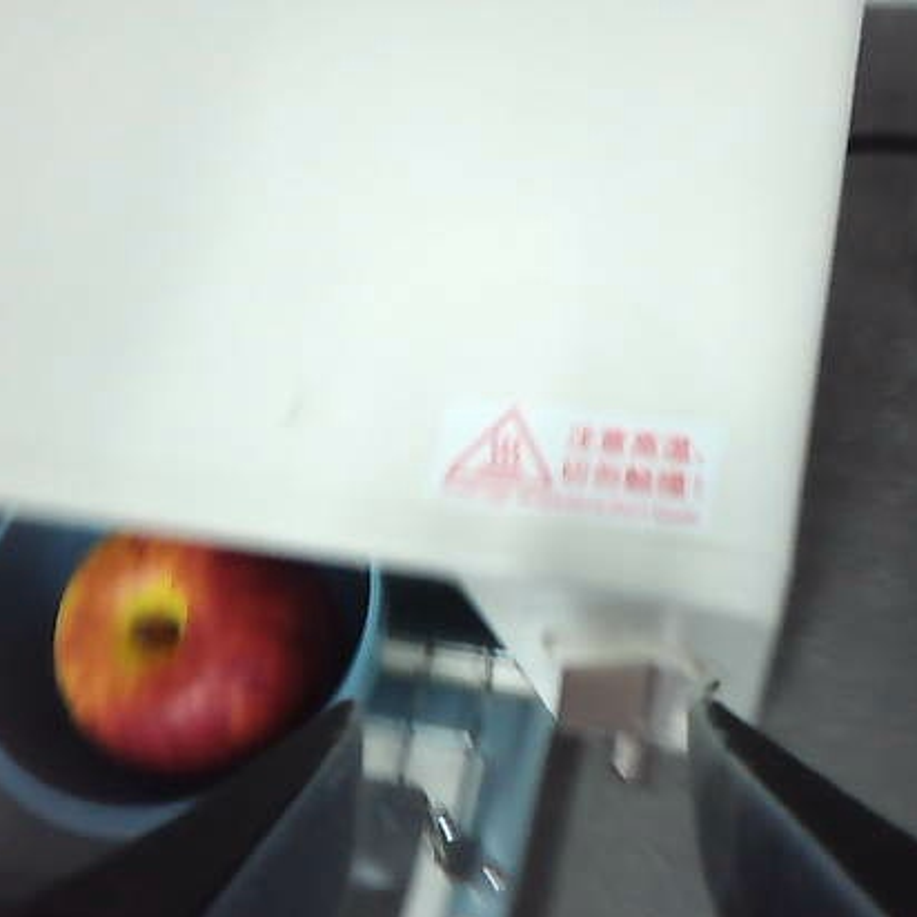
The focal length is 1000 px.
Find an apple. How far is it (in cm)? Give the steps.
Location: (188, 646)
Edges: (55, 635), (317, 687)
Span in the image = √((317 − 55)² + (687 − 635)²) = 267 px
Physical span ≈ 6.9 cm
Distance = focal length × physical span ÷ span in the image = 1000 × 6.9 ÷ 267 = 25.8 cm
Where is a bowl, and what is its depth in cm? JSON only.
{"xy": [27, 757], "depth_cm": 26.0}
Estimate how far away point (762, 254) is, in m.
0.196
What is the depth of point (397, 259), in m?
0.207
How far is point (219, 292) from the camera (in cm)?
21.0
